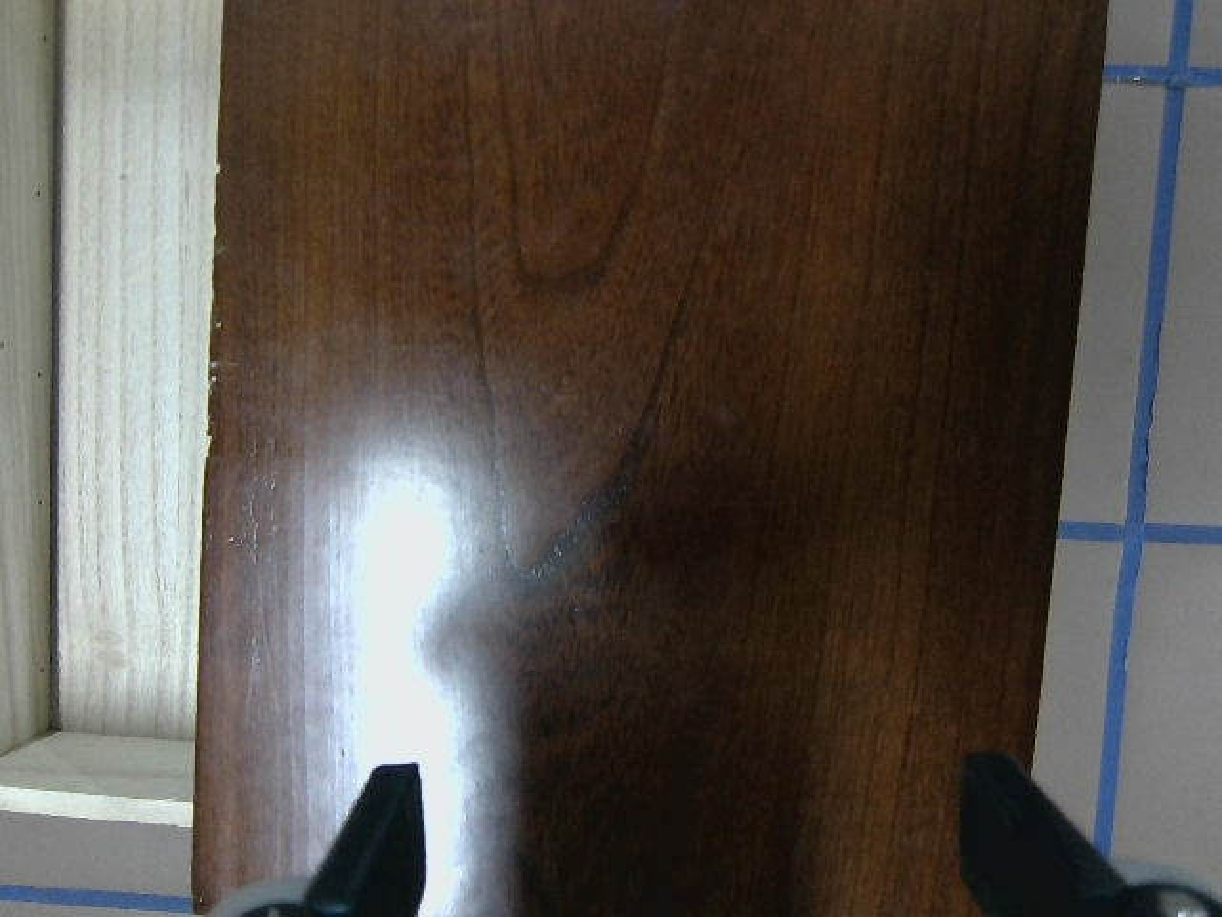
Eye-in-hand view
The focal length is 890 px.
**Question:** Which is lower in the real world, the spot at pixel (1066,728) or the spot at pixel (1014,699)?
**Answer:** It's the spot at pixel (1066,728).

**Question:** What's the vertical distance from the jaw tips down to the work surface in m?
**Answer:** The drop is 0.323 m.

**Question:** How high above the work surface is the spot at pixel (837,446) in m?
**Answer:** Its height is 0.213 m.

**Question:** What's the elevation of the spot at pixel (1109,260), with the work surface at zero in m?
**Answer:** It's 0.000 m up.

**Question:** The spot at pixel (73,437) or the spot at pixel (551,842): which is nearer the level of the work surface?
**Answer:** The spot at pixel (73,437) is lower.

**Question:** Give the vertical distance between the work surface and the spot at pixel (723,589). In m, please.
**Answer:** It's 0.213 m up.

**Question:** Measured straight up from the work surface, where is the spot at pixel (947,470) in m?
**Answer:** Its height is 0.214 m.

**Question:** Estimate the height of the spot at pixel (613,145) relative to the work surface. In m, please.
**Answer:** Its height is 0.212 m.

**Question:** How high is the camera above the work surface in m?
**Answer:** It's 0.480 m up.

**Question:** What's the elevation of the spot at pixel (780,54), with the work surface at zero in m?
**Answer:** Its height is 0.212 m.

